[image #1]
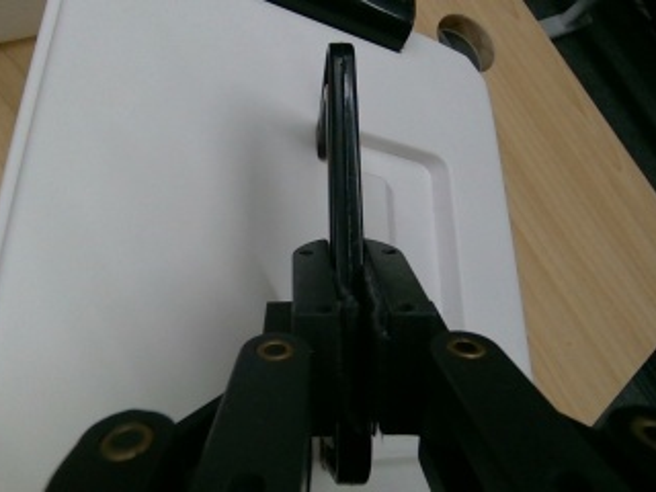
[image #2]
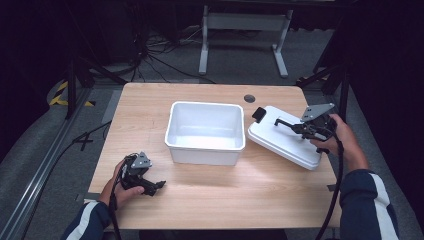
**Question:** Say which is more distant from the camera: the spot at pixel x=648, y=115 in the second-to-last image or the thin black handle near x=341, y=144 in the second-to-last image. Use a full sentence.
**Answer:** Between the spot at pixel x=648, y=115 in the second-to-last image and the thin black handle near x=341, y=144 in the second-to-last image, the one lying at greater depth is the spot at pixel x=648, y=115 in the second-to-last image.

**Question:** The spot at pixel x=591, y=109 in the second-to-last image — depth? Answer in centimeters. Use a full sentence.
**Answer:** The spot at pixel x=591, y=109 in the second-to-last image is at a depth of 36.3 cm.

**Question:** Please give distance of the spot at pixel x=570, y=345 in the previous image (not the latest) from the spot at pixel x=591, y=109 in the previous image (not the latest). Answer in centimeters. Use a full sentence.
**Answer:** The 3D distance between the spot at pixel x=570, y=345 in the previous image (not the latest) and the spot at pixel x=591, y=109 in the previous image (not the latest) comes to 19.5 cm.

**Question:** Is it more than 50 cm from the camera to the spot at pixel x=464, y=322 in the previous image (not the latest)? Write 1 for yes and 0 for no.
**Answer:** 0

